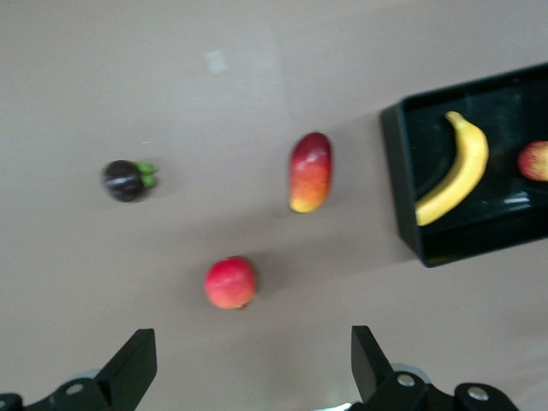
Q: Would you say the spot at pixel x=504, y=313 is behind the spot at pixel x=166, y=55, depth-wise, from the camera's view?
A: yep
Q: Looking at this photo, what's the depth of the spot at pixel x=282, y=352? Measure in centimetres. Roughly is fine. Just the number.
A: 60
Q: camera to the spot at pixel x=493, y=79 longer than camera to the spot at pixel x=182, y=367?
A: nope
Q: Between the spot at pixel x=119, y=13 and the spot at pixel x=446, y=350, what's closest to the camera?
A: spot at pixel x=119, y=13
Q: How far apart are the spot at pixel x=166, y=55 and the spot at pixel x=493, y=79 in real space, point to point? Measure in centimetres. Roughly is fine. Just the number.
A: 45
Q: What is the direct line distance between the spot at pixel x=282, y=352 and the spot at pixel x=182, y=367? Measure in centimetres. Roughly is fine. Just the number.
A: 18
